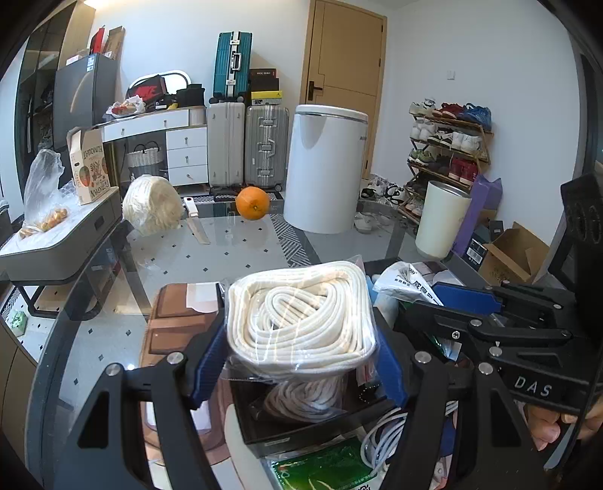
Edge to edge, how wide is the white cylinder appliance near (327,137) in centimeters? Answer in a sentence. Answer: To fit around the white cylinder appliance near (327,137), the fingers should spread 13.3 cm.
So how far away from us is the white cylinder appliance near (327,137) in this picture in centimeters? Answer in a sentence. Answer: The white cylinder appliance near (327,137) is at a depth of 33.5 cm.
